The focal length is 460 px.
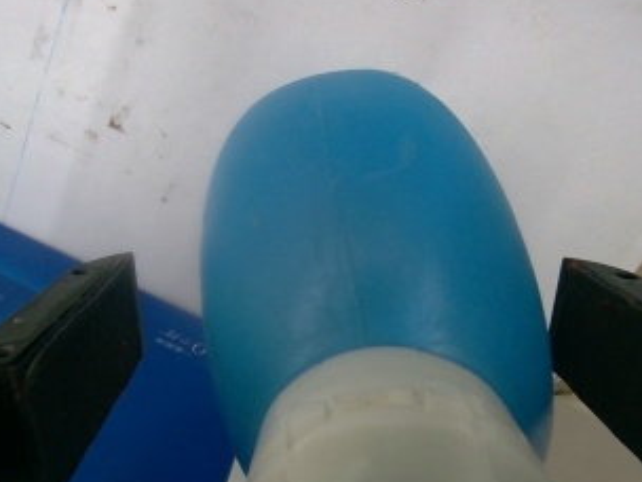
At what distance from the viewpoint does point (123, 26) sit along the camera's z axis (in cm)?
21.4

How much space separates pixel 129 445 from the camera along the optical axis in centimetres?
15.4

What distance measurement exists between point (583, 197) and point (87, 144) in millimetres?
250

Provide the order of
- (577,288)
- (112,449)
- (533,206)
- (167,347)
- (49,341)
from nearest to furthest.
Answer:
1. (49,341)
2. (577,288)
3. (112,449)
4. (167,347)
5. (533,206)

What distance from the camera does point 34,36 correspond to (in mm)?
213

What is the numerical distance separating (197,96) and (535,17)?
165 mm

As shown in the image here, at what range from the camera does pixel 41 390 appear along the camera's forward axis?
0.063 m

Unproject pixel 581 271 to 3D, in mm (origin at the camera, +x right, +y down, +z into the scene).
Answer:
(50, 6, 91)

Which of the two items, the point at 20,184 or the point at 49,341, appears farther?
the point at 20,184

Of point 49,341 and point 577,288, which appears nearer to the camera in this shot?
point 49,341

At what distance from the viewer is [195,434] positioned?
173 mm

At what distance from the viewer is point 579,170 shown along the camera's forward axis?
0.760ft

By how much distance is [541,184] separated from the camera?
0.767 ft

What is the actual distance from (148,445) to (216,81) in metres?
0.162

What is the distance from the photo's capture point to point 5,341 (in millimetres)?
62

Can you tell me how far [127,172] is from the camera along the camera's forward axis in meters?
0.228

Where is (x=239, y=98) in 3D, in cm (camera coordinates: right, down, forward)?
(-4.0, -7.0, 22.3)

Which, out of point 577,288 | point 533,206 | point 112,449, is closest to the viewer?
point 577,288

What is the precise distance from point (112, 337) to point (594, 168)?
23.3 cm

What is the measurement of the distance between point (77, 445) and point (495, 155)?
0.216 metres

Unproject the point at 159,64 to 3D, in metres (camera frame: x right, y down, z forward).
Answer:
(-0.078, -0.085, 0.218)

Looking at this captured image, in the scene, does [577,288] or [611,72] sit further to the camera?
[611,72]

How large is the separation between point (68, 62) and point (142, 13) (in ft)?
0.143
